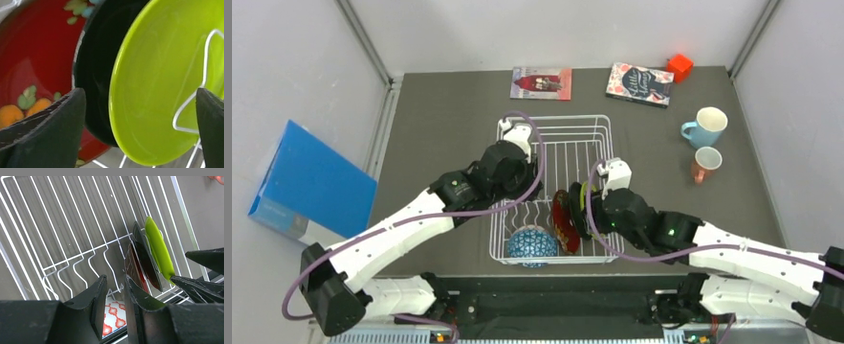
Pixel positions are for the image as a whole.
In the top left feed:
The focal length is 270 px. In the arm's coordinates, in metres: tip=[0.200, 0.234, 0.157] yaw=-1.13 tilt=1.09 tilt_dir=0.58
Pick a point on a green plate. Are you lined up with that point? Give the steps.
Green plate: pixel (167, 69)
Where the gripper would land if lowered vertically: (158, 98)
Gap right in the picture ≈ 0.007 m
Gap up in the picture ≈ 0.022 m
Picture right, in the arm's axes = (cos(yaw), sin(yaw)) = (cos(-1.13), sin(-1.13)) = (0.427, -0.904)
Picture up, in the arm's axes = (-sin(yaw), cos(yaw)) = (0.904, 0.427)
Move = gap right × picture right + gap up × picture up = 0.007 × (0.427, -0.904) + 0.022 × (0.904, 0.427) = (0.023, 0.003) m
Target = tip + move = (0.200, 0.234) + (0.023, 0.003) = (0.223, 0.237) m
Distance to move = √(0.023² + 0.003²) = 0.023 m
Lined up (within 0.02 m)? 0.023 ≥ 0.02, so no
